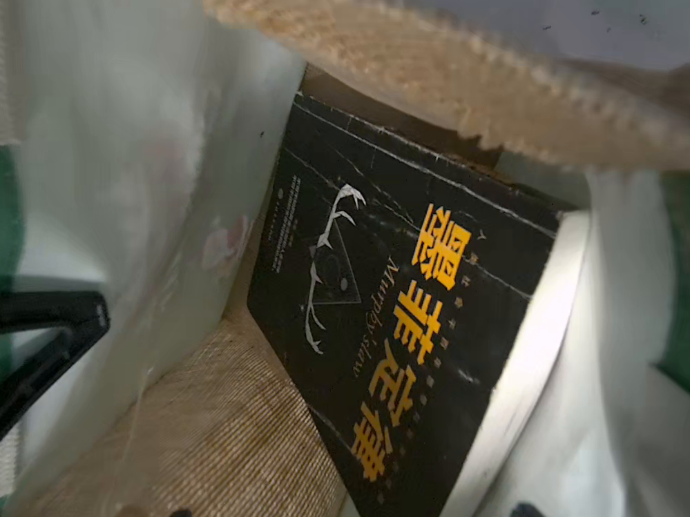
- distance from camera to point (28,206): 0.121 m.
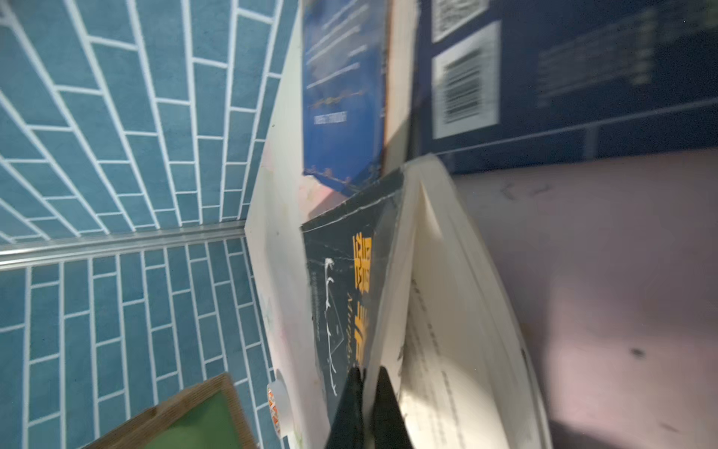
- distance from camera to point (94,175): 0.377 m.
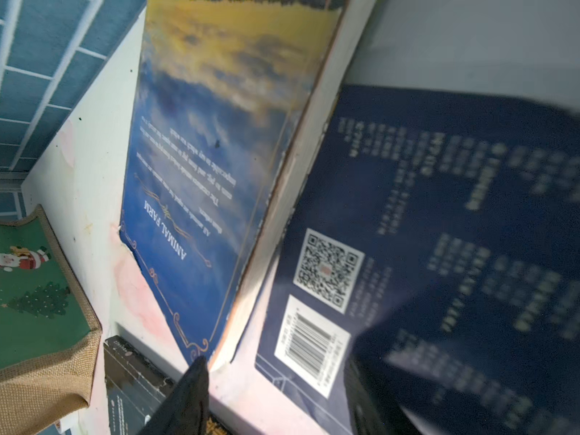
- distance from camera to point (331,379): 0.104 m.
